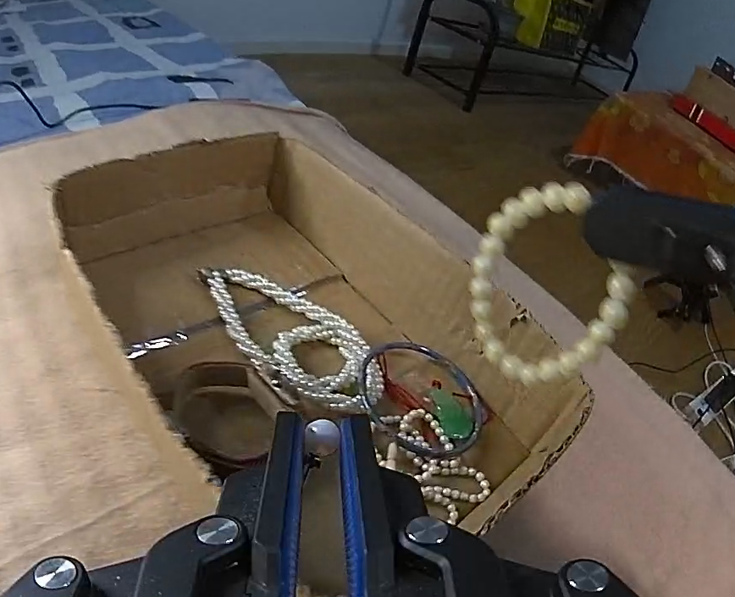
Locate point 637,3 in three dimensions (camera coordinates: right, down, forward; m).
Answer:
(1.279, -1.339, 1.900)

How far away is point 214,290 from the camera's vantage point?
0.281 metres

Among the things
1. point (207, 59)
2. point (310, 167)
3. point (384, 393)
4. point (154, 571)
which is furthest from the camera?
point (207, 59)

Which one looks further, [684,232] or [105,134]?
[105,134]

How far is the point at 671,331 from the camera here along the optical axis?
3.354 feet

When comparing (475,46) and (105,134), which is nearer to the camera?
(105,134)

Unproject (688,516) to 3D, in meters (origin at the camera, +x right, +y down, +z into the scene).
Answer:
(0.211, 0.138, 0.271)

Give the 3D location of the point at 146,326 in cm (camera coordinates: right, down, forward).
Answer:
(-11.7, 1.5, 26.1)

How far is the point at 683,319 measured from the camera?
1.059m

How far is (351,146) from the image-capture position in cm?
51.1

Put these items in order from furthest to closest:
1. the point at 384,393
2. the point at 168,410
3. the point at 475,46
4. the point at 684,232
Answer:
1. the point at 475,46
2. the point at 384,393
3. the point at 168,410
4. the point at 684,232

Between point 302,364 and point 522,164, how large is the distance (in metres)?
1.370

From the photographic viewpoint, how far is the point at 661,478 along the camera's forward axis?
289mm

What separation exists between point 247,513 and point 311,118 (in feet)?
1.708

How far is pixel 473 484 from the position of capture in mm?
238

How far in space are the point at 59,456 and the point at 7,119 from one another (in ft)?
1.311

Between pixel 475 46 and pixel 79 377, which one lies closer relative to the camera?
pixel 79 377

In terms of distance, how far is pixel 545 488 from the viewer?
0.261 metres

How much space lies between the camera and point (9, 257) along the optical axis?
0.272 meters

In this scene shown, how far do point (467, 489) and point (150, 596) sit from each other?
7.81 inches

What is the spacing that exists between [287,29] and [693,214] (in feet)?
6.129

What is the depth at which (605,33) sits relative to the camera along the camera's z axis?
2.053 metres

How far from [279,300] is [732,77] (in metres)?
1.886
